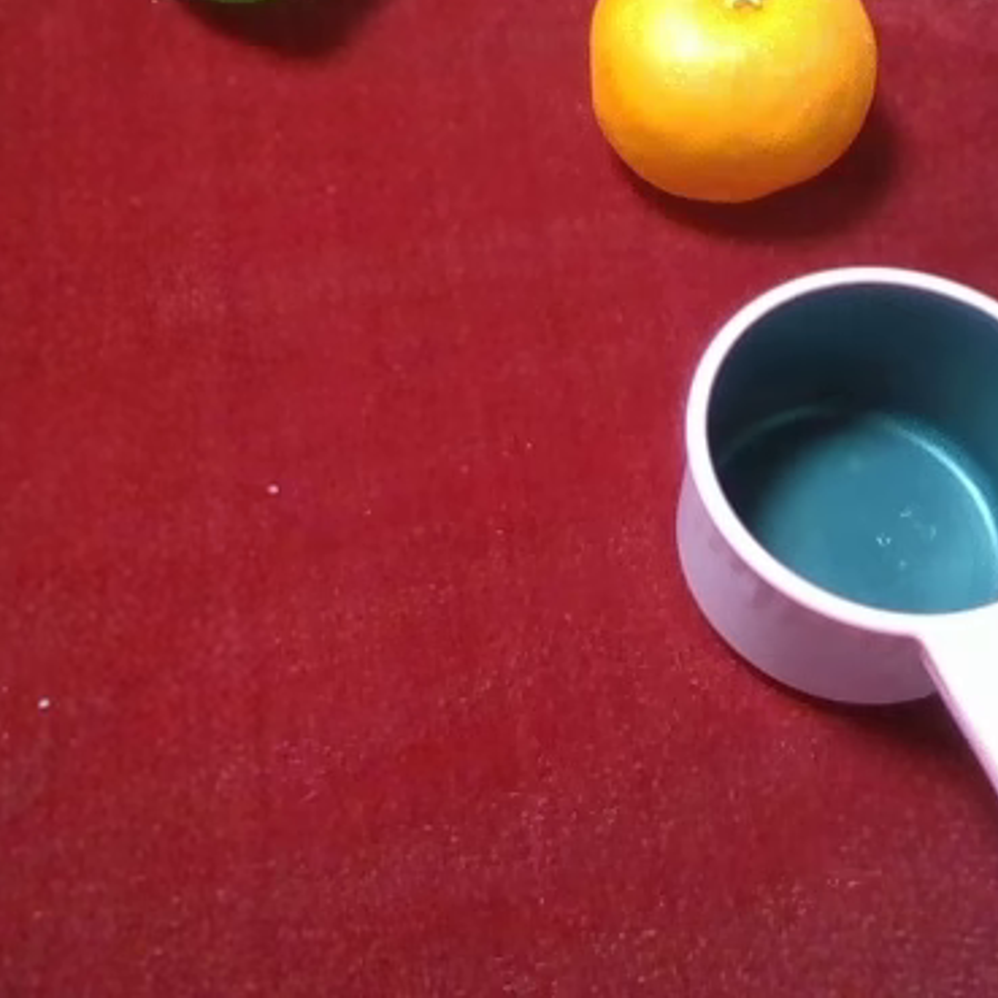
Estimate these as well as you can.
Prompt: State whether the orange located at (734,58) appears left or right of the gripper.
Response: Right.

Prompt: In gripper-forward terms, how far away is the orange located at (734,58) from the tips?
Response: ~0.300 meters.

